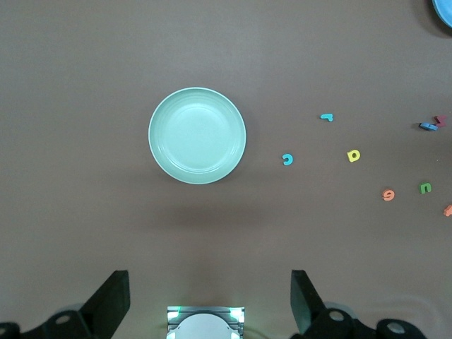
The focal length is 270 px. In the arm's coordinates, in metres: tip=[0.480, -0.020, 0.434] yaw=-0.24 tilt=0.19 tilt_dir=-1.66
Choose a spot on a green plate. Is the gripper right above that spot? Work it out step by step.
Green plate: pixel (196, 126)
Spot straight below the gripper: (217, 145)
Error right in the image ≈ -0.041 m
Error up in the image ≈ 0.040 m
Image right, in the arm's axes = (cos(yaw), sin(yaw)) = (cos(-0.24), sin(-0.24)) = (0.971, -0.238)
Image up, in the arm's axes = (-sin(yaw), cos(yaw)) = (0.238, 0.971)
Move = error right × image right + error up × image up = -0.041 × (0.971, -0.238) + 0.040 × (0.238, 0.971) = (-0.030, 0.049) m
New position = tip + move = (0.480, -0.020) + (-0.030, 0.049) = (0.450, 0.029) m
Length of the move = √((-0.030)² + 0.049²) = 0.057 m
Lined up (within 0.02 m)? 0.057 ≥ 0.02, so no
